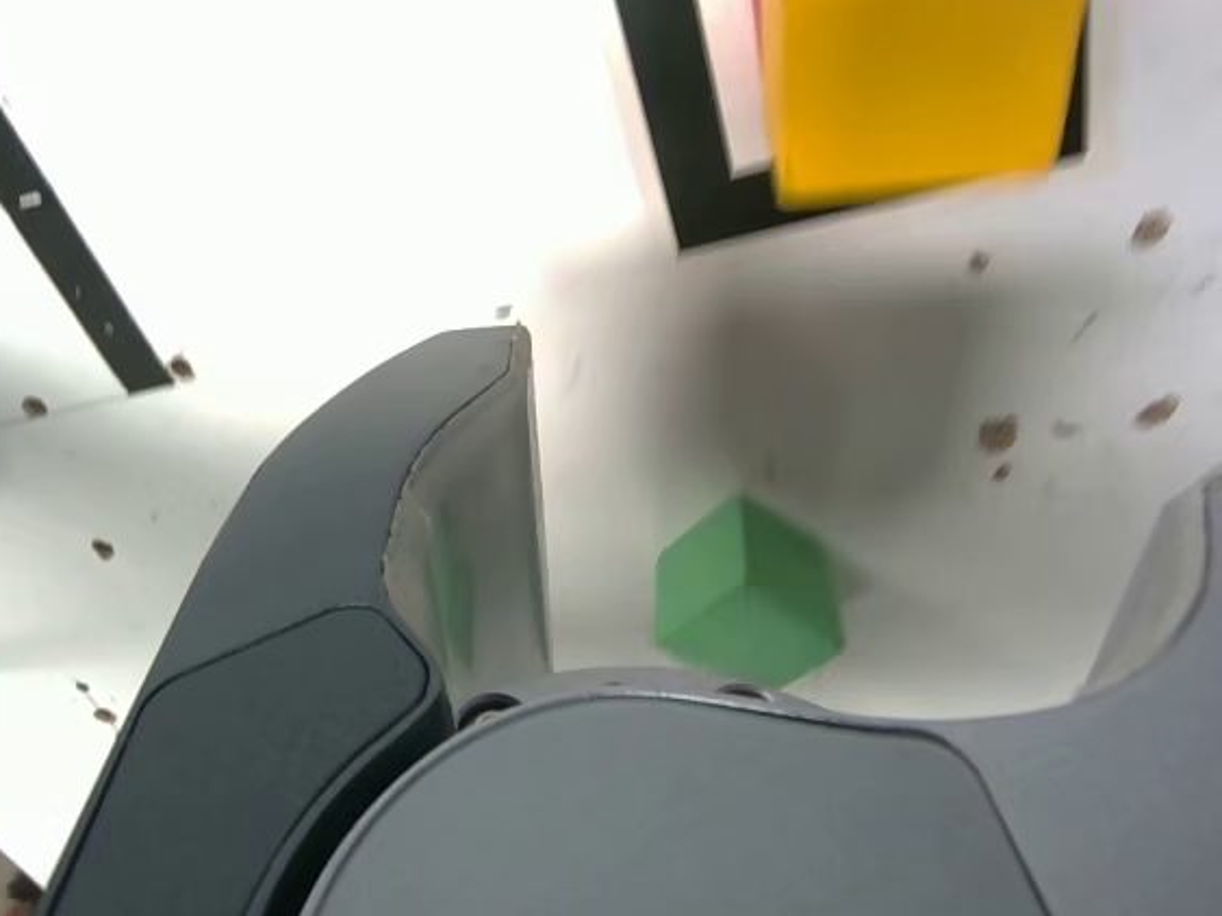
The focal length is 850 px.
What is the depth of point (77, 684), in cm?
39.2
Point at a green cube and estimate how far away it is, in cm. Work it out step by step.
Position in the image: (747, 608)
Edges: (664, 550), (839, 651)
Apparent size = sqrt((839 - 664)^2 + (651 - 550)^2) = 202 px
Physical size: about 6.3 cm
Depth = focal length * physical size / apparent size = 850 * 6.3 / 202 = 26.5 cm
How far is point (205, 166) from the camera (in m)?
0.236
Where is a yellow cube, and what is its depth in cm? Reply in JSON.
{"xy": [921, 11], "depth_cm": 11.8}
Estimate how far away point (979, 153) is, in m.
0.128
